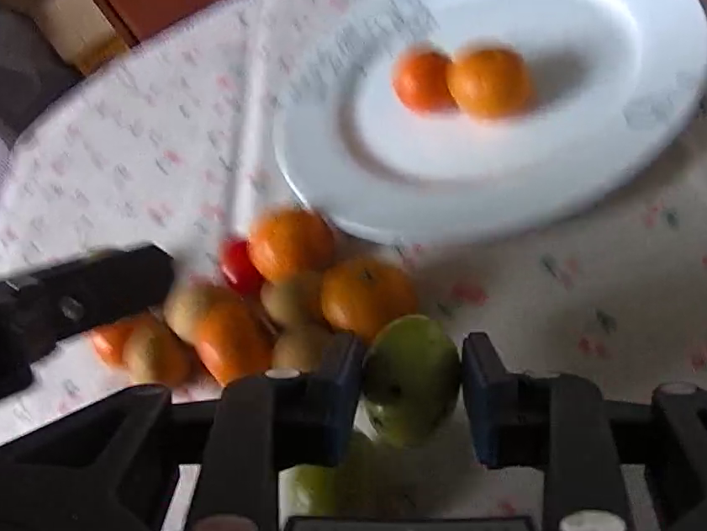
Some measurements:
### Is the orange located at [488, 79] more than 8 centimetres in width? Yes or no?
no

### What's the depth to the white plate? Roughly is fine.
~28 centimetres

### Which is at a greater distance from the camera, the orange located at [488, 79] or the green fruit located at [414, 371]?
the orange

